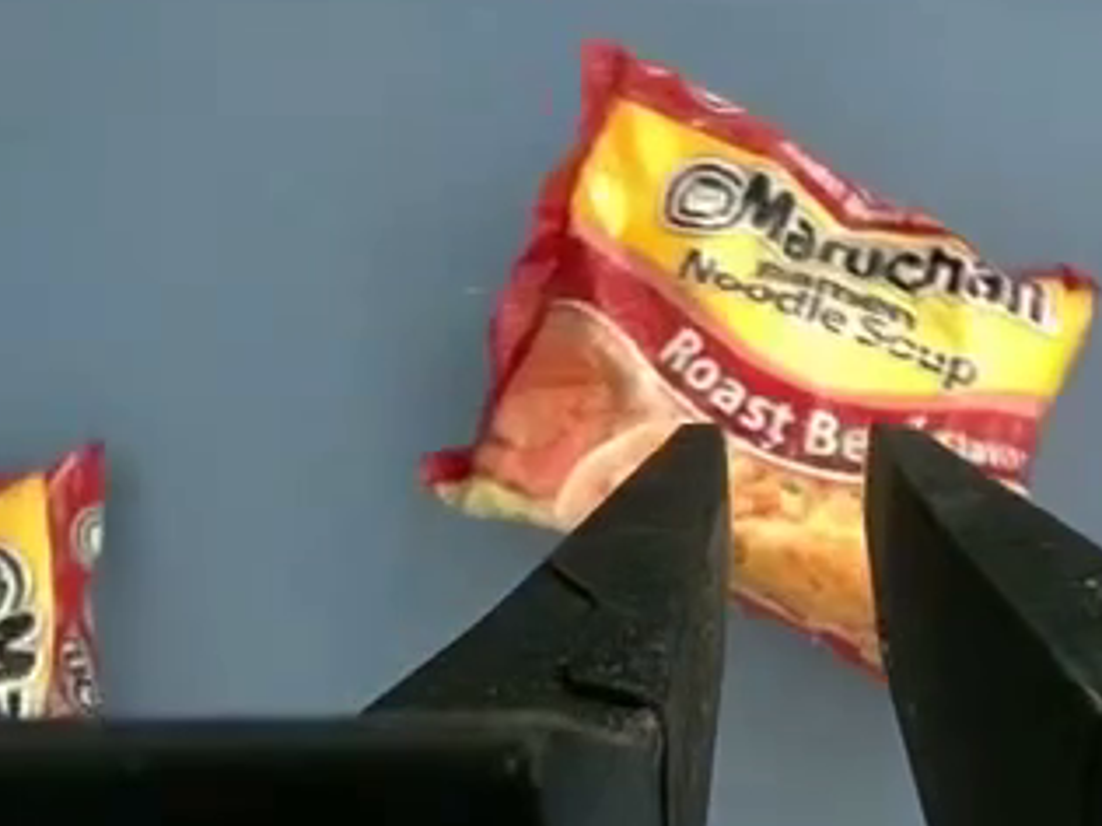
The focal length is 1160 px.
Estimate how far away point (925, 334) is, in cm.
25.1
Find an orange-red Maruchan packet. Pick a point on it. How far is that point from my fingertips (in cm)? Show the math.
Where the fingertips would meet: at (825, 500), depth ≈ 10.9 cm
Orange-red Maruchan packet: at (732, 295), depth ≈ 25.0 cm
Ahead = object depth - fingertip depth = 25.0 - 10.9 = 14.1 cm
Right of the fingertips ≈ -0.6 cm
Down from the fingertips ≈ -2.0 cm
Straight-line distance = √(ahead² + right² + down²) = √(14.1² + (-0.6)² + (-2.0)²) = 14.3 cm
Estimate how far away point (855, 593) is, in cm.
23.8
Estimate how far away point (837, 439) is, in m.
0.24
